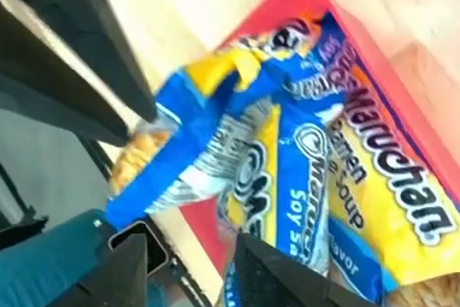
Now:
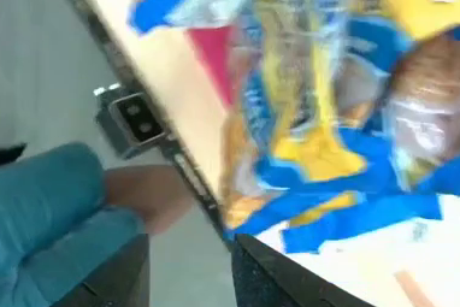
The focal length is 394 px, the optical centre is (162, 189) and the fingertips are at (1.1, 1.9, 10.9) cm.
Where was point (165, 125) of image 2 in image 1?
[167, 252]
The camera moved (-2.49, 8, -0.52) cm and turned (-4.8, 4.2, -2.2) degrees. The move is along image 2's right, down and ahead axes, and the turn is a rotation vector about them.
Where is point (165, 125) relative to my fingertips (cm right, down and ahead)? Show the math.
Match in image 1: (167, 252)
Lens distortion: small
Corrected for the turn = (167, 252) rotated by (4.8, -4.2, 2.2) degrees = (136, 218)
Parallax in y = 218 − 125 = 93 px
Pixels from centre = 218 − 189 = 29 px
Depth = (focal length × move down − pixels from centre × move ahead) / parallax = (394 × 8 − 29 × (-0.52)) / 93 = (3152 − (-15.08)) / 93 = 3167.08 / 93 = 34.1 cm
Right of the camera = (x − centre x) × depth / focal length = (165 − 162) × 34.1 / 394 = 0.3 cm
Down from the camera = (y − centre y) × depth / focal length = (125 − 189) × 34.1 / 394 = -5.5 cm
From the fingertips = (right, down, depth) − fingertips = (0.3, -5.5, 34.1) − (1.1, 1.9, 10.9) = (-0.8, -7.4, 23.2) cm
Would the fingertips close on that exact spot? no
